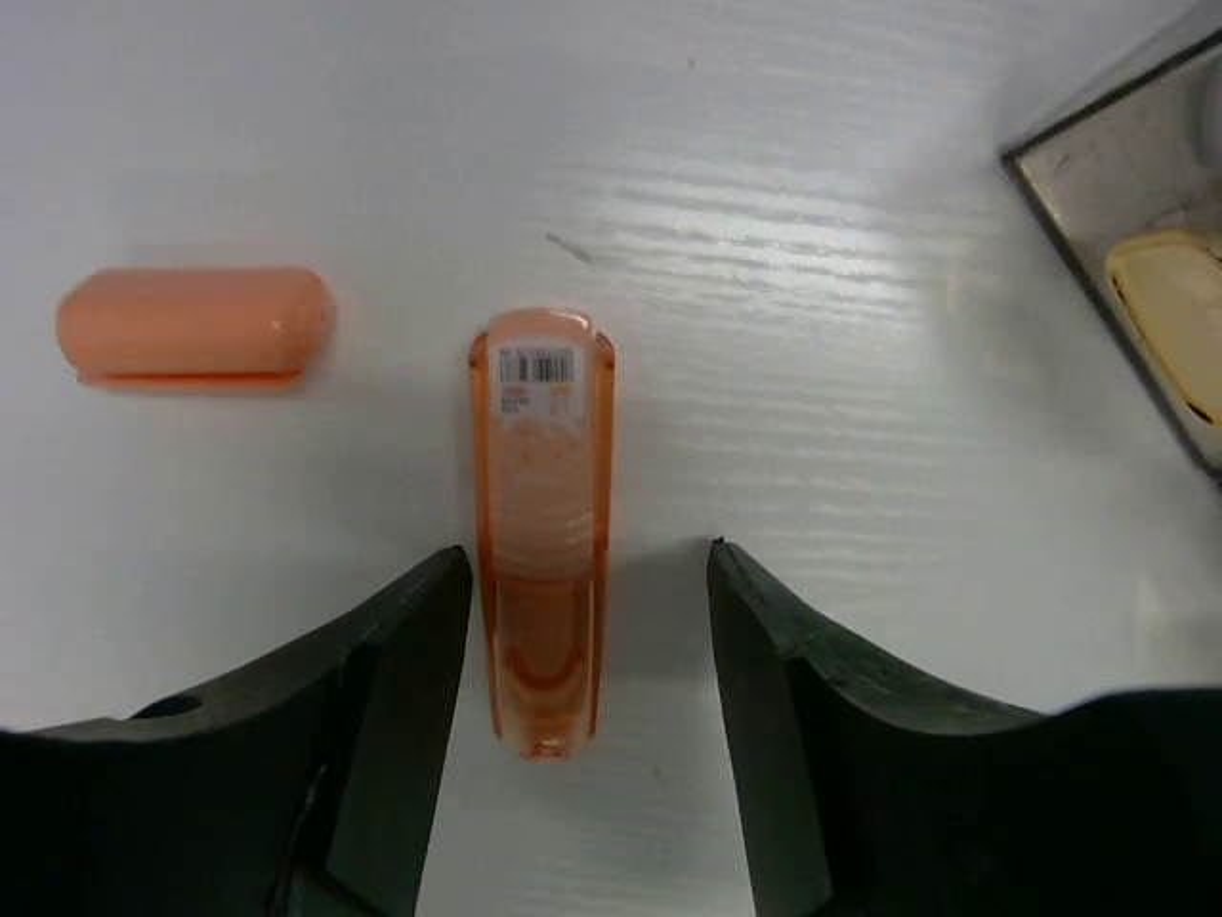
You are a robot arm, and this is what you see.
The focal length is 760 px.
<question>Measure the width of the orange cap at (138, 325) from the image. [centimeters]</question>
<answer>roughly 2.1 cm</answer>
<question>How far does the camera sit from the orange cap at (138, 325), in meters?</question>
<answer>roughly 0.125 m</answer>
